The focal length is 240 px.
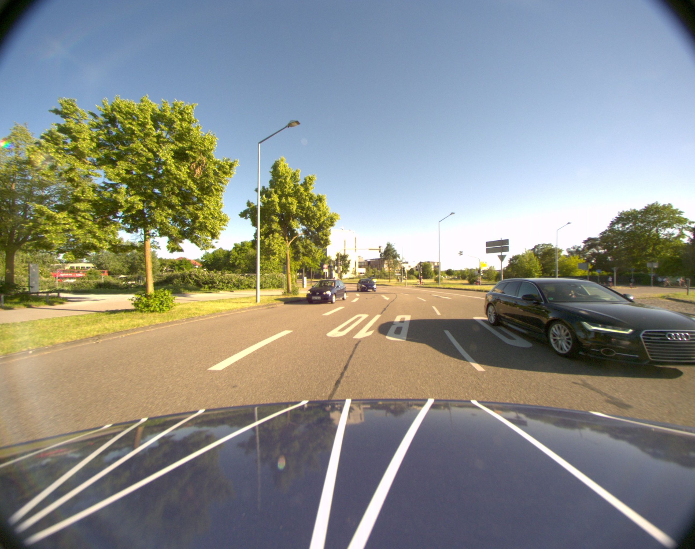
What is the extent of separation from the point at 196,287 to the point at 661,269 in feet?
281

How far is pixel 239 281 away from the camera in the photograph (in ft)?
91.9

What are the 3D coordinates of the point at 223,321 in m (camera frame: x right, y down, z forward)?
(-4.95, 1.73, 9.66)

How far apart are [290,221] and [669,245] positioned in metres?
92.9

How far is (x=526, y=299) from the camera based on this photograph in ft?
21.4

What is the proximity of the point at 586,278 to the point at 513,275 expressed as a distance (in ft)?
148

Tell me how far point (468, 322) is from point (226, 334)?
7877mm

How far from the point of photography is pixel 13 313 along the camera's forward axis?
401 inches

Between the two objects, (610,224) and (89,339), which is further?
(610,224)

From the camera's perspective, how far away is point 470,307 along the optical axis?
504 inches

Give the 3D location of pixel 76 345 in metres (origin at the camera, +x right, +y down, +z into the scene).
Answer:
(-6.58, 1.65, 5.90)

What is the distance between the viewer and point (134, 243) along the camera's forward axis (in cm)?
1104

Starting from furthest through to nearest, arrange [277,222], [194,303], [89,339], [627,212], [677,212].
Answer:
[627,212] > [677,212] > [277,222] > [194,303] > [89,339]

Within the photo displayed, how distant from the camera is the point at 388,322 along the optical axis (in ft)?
29.7

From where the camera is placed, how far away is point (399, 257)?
6699 cm

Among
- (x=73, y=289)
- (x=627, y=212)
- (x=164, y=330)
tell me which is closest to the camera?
(x=164, y=330)

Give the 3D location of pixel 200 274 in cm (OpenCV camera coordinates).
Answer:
(-1617, -34, 2660)

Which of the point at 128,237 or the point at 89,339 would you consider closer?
the point at 89,339

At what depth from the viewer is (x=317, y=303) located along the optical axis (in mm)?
15642

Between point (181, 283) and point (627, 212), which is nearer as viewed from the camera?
point (181, 283)

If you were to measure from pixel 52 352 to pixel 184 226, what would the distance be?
21.5 ft

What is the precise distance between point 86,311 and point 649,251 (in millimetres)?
108335

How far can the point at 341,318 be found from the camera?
386 inches
